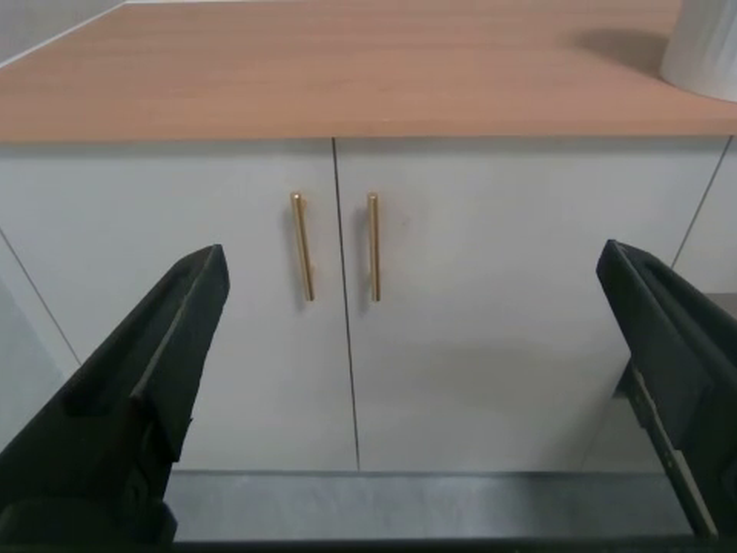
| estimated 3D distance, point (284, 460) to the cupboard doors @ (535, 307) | 0.51 m |
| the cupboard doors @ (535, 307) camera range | 0.64 m |
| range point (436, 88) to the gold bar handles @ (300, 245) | 0.22 m |
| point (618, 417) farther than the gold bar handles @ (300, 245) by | 0.26 m |
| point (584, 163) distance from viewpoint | 0.51 m |
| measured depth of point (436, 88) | 0.54 m |
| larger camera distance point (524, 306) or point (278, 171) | Point (524, 306) |
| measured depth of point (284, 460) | 0.87 m |
